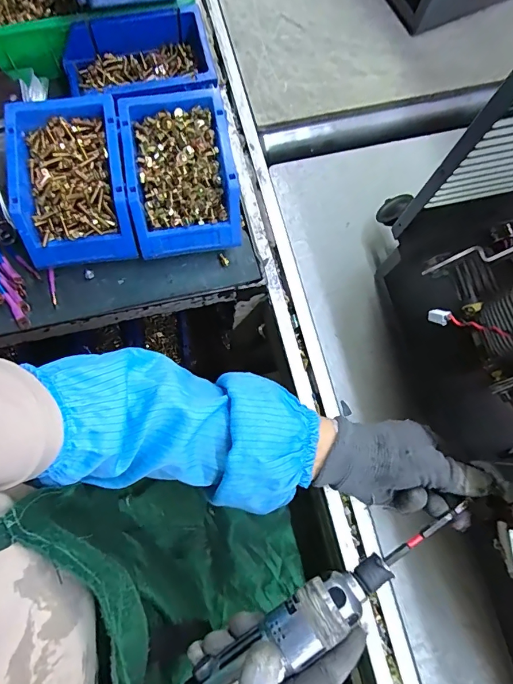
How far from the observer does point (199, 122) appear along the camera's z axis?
1.372 ft

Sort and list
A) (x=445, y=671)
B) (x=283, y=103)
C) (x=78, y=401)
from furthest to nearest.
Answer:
(x=283, y=103)
(x=445, y=671)
(x=78, y=401)

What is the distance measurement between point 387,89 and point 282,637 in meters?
0.61

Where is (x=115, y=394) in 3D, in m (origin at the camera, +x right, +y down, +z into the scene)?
(-0.101, 0.038, 0.285)

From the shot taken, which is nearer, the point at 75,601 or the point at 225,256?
the point at 75,601

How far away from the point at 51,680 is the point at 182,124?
0.45 m

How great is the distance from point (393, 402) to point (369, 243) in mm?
188

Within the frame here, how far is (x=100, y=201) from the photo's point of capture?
0.40 meters

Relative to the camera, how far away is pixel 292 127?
1.744 ft

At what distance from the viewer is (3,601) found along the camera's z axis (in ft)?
0.62

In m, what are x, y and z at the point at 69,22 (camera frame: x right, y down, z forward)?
(-0.200, -0.340, 0.428)

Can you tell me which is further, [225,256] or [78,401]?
[225,256]

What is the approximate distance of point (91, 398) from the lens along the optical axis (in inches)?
10.83

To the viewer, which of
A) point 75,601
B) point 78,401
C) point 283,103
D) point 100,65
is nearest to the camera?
point 75,601

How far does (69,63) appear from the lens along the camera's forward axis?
0.45 metres

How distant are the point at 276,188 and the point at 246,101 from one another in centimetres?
12.3

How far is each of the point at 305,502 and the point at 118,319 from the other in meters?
0.38

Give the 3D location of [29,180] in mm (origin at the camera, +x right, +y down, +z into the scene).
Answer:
(-227, -161, 395)

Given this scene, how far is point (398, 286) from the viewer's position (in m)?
0.47

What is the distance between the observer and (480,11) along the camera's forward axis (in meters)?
0.57

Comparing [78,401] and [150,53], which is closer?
[78,401]

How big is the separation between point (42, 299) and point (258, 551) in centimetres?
37.5

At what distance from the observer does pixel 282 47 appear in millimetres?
543
